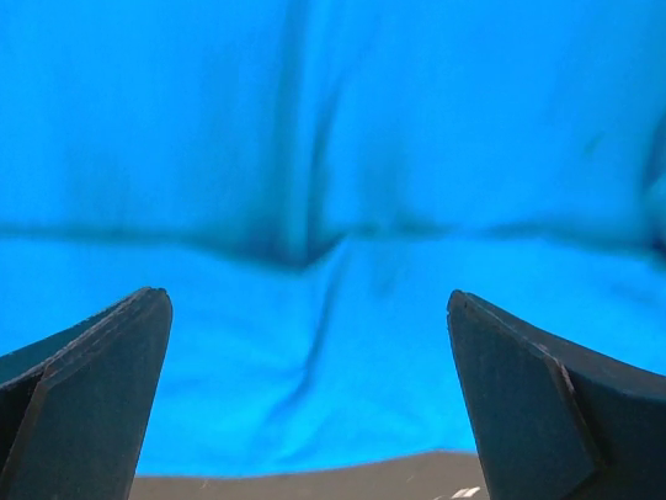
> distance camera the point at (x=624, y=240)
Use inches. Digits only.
9.7
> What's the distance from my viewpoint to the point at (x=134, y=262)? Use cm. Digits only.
21.3
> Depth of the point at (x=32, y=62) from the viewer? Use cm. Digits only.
18.7
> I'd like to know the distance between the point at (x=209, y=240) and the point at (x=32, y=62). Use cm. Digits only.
10.0
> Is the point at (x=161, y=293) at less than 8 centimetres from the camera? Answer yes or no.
No
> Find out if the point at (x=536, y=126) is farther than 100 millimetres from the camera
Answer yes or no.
Yes
